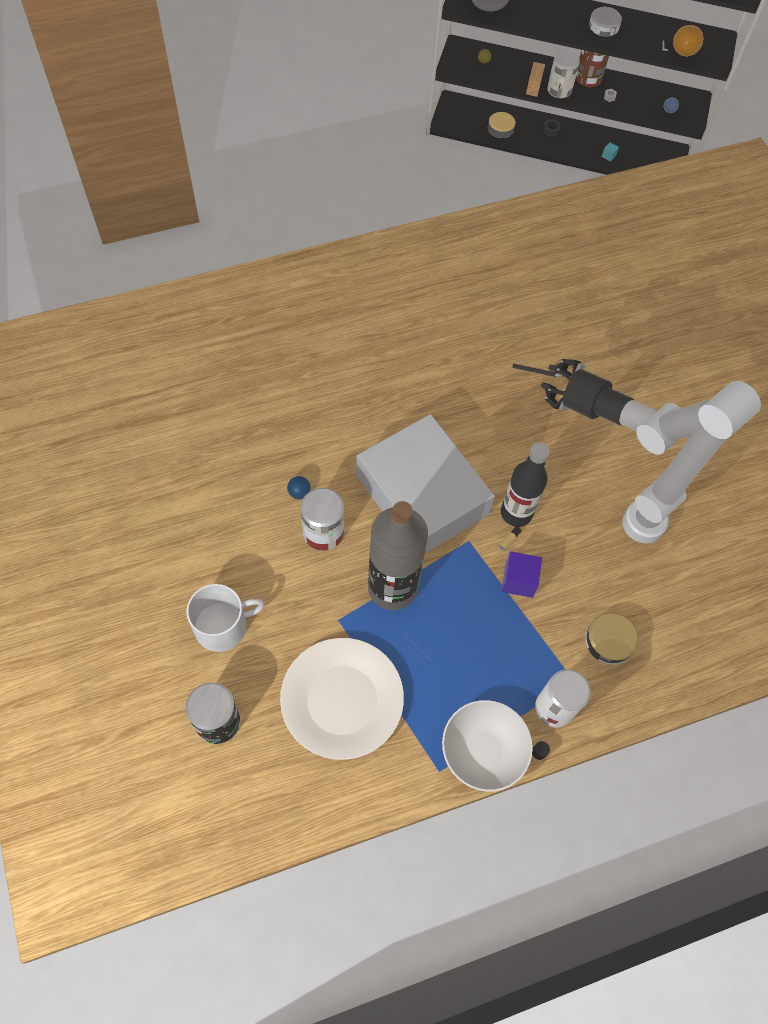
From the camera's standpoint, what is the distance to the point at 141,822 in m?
1.491

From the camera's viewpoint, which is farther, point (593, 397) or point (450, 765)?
point (593, 397)

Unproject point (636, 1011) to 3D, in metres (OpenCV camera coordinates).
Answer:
(0.528, 1.045, 1.995)

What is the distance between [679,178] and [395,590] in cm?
121.1

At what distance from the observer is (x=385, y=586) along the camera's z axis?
1562 mm

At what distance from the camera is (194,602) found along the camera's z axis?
1.582 m

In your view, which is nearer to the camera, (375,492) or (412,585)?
(412,585)

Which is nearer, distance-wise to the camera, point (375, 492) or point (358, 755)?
point (358, 755)

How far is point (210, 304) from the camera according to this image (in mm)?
1923

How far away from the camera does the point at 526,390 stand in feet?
6.112

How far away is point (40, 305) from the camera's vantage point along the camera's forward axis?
271.0 centimetres

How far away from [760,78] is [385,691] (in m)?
2.720

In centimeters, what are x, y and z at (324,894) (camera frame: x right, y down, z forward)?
(-12.9, 83.0, 207.0)

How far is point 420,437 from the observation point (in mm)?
1717

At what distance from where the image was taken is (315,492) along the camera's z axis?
162.7cm

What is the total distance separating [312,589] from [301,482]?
0.195 metres

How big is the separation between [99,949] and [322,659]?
92.9 cm

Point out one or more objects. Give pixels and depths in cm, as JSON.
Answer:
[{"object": "bottle", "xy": [396, 556], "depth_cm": 144.5}, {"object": "can", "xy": [213, 712], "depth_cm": 145.9}]
